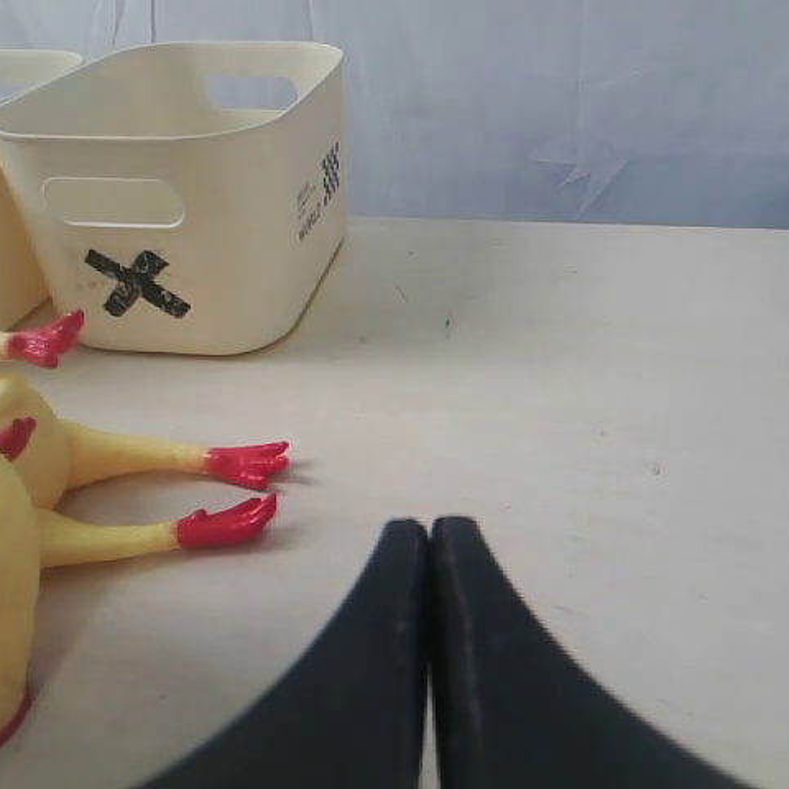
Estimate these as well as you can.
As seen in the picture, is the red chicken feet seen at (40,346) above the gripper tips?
Yes.
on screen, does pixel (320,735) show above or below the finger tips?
Pixel (320,735) appears below the finger tips in the picture.
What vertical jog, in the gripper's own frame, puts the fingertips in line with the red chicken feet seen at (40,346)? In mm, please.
Move the gripper 37 mm down.
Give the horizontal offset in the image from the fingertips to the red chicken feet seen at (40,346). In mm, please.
154 mm left or so.
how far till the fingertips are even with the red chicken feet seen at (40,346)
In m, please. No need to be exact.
0.21 m ahead.
